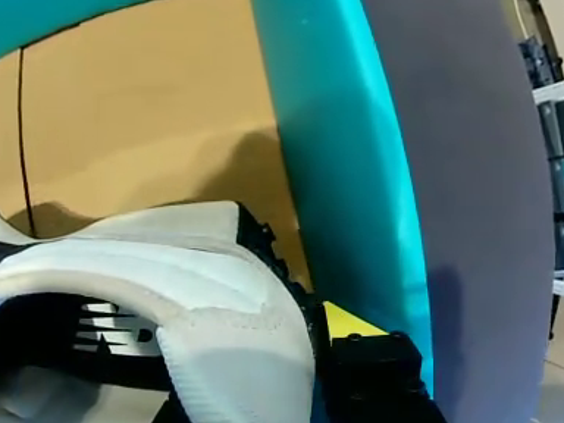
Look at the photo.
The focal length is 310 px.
closest between pixel x=492, y=388 and the white shoe near x=106, y=287: white shoe near x=106, y=287
farther item, pixel x=488, y=146 vs pixel x=290, y=30: pixel x=488, y=146
which nearer pixel x=494, y=398 vs pixel x=129, y=203: pixel x=129, y=203
Euclidean distance pixel x=207, y=135 to the white shoe near x=106, y=287 (centimetres): 15.1
more distant of pixel x=503, y=228 / pixel x=207, y=135: pixel x=503, y=228
